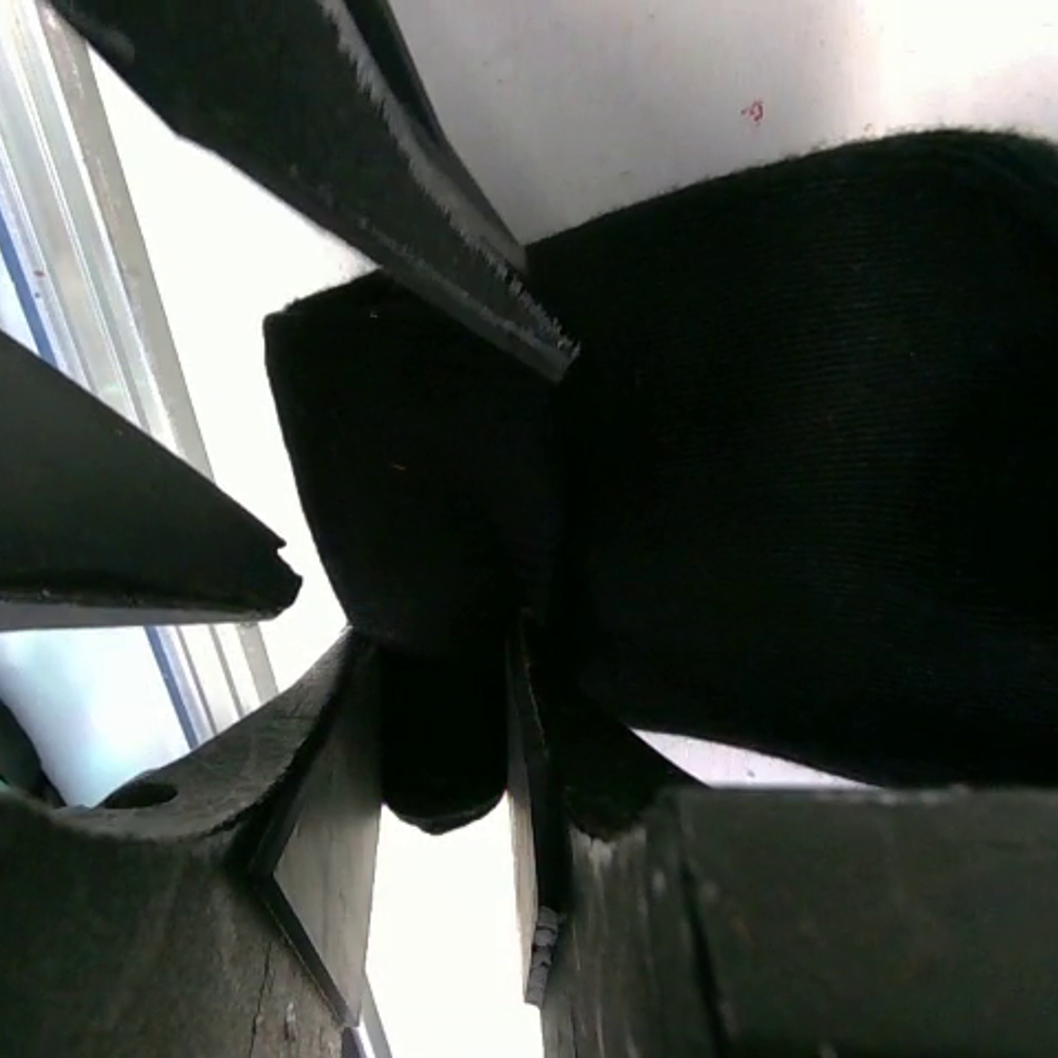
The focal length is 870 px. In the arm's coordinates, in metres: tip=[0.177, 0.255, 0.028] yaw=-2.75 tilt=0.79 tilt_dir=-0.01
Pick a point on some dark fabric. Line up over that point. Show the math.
Dark fabric: pixel (854, 519)
Spot straight below the gripper: (487, 604)
Gap right in the picture ≈ 0.056 m
Gap up in the picture ≈ 0.042 m
Picture right, in the arm's axes = (cos(yaw), sin(yaw)) = (cos(-2.75), sin(-2.75)) = (-0.924, -0.382)
Picture up, in the arm's axes = (-sin(yaw), cos(yaw)) = (0.382, -0.924)
Move = gap right × picture right + gap up × picture up = 0.056 × (-0.924, -0.382) + 0.042 × (0.382, -0.924) = (-0.036, -0.060) m
New position = tip + move = (0.177, 0.255) + (-0.036, -0.060) = (0.141, 0.195) m
Distance to move = √((-0.036)² + (-0.060)²) = 0.070 m
Already lined up (within 0.02 m)? 0.070 ≥ 0.02, so no
